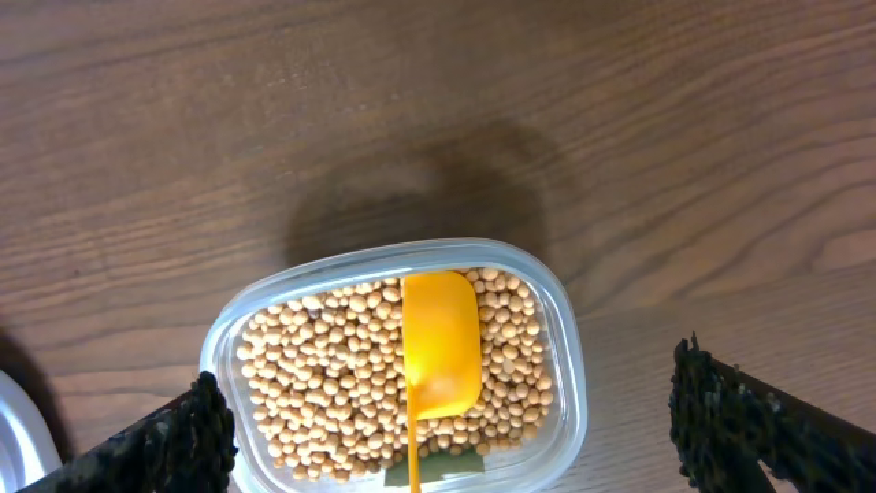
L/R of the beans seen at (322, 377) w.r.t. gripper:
Left.
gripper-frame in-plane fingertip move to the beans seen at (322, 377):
2 inches left, 3 inches down.
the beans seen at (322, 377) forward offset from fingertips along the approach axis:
3 inches.
